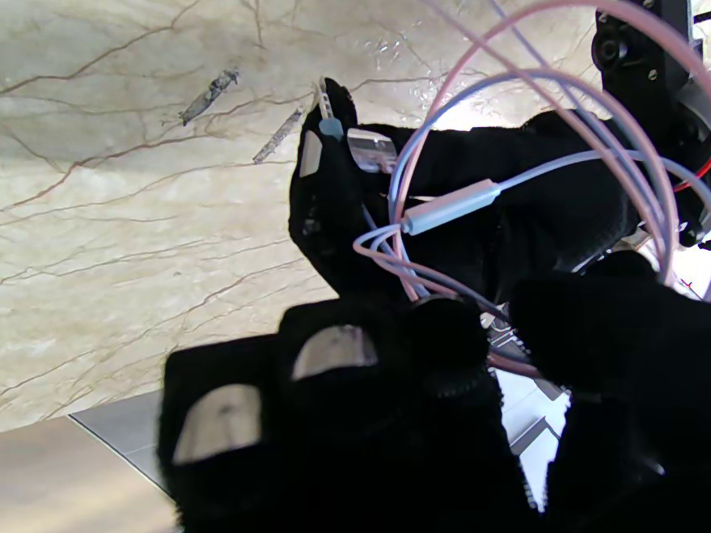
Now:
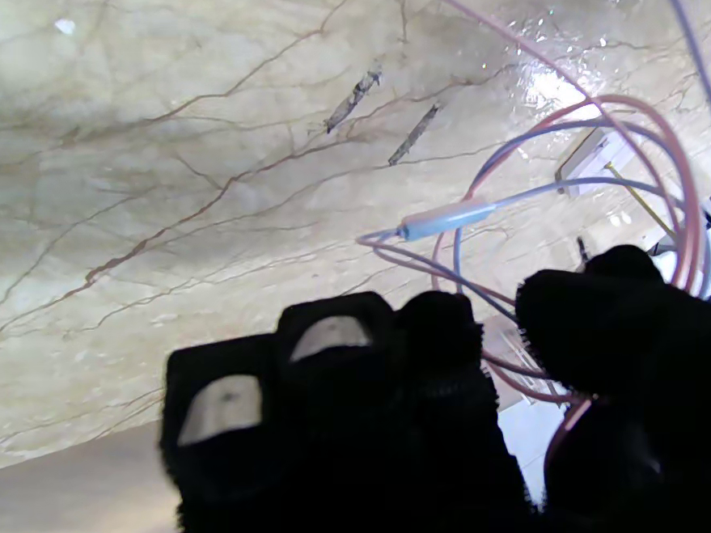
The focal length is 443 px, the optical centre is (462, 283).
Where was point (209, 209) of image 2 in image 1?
[50, 194]
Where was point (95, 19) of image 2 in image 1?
out of view
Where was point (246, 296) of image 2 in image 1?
[96, 291]
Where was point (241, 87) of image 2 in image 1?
[85, 72]
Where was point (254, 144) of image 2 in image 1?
[101, 130]
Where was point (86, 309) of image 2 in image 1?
out of view
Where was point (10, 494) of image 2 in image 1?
out of view
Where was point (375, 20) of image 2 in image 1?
[229, 24]
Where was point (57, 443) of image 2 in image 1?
out of view
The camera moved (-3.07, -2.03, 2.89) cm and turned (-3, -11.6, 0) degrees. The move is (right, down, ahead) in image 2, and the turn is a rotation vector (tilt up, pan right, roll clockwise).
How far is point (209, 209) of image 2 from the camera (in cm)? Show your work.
Match in image 1: (50, 194)
Lens distortion: small
Without the rotation = (50, 194) rotated by (3, 11.6, 0) degrees = (189, 184)
Parallax in y = 184 − 209 = -25 px
Pixels from centre = 184 − 283 = -99 px
Depth = (focal length × move down − pixels from centre × move ahead) ÷ parallax = (443 × (-2.03) − (-99) × 2.89) ÷ (-25) = (-899.29 − (-286.11)) ÷ (-25) = -613.18 ÷ (-25) = 24.5 cm
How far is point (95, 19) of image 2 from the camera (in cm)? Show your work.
Match in image 1: out of view, so can't triangulate
Depth ≈ 14.6 cm
